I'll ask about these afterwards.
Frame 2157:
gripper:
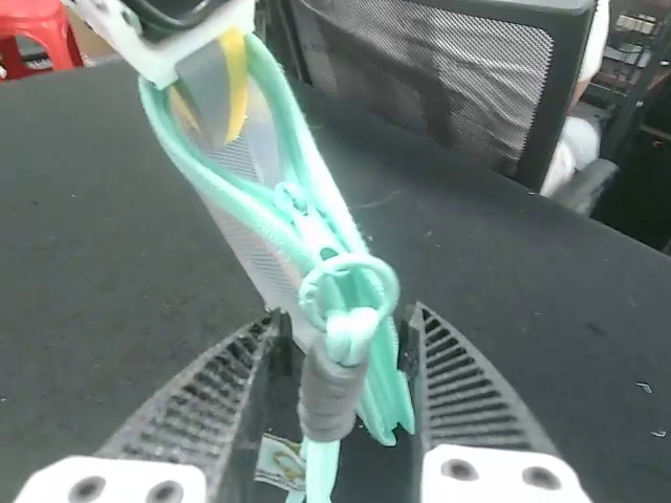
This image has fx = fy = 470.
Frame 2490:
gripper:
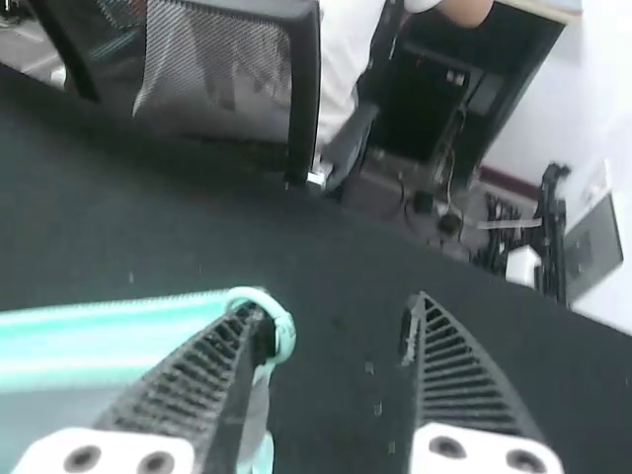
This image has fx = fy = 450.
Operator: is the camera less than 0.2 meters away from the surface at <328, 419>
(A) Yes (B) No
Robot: (B) No
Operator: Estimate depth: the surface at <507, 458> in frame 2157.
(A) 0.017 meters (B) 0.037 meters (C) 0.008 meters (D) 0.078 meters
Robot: (D) 0.078 meters
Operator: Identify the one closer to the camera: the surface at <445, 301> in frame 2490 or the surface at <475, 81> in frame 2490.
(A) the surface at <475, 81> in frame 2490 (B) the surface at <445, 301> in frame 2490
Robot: (B) the surface at <445, 301> in frame 2490
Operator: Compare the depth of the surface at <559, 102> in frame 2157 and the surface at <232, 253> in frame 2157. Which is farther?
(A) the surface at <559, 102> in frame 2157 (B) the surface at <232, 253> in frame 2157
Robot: (A) the surface at <559, 102> in frame 2157
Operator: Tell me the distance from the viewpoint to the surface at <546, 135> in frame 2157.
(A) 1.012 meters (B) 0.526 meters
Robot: (B) 0.526 meters
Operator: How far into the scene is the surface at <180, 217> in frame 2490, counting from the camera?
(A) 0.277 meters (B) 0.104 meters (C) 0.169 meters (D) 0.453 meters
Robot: (D) 0.453 meters
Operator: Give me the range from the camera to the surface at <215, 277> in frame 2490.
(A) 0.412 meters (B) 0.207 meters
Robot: (A) 0.412 meters
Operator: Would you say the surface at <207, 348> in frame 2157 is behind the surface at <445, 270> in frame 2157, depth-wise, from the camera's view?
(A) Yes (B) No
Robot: (B) No
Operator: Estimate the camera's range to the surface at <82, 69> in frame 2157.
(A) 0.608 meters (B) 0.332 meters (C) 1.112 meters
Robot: (A) 0.608 meters
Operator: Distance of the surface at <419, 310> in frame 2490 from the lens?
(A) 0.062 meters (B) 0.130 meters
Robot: (B) 0.130 meters
